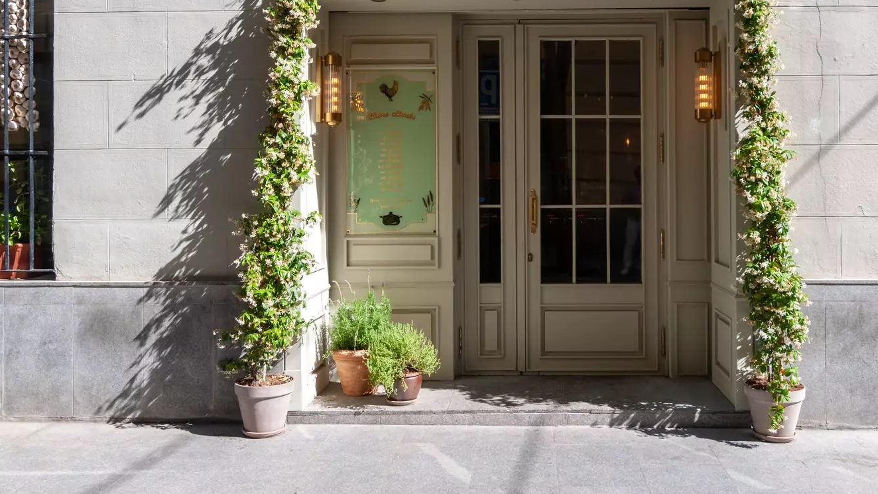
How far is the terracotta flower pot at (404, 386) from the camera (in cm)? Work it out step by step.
Edge pixels: (420, 371), (394, 405)
Physical span ≈ 30.1 cm
Apparent span = sqrt((420 - 394)^2 + (405 - 371)^2) = 43 px
Focal length ≈ 770 px
Distance from the camera = focal length * physical span / apparent span = 770 * 30.1 / 43 = 539.0 cm
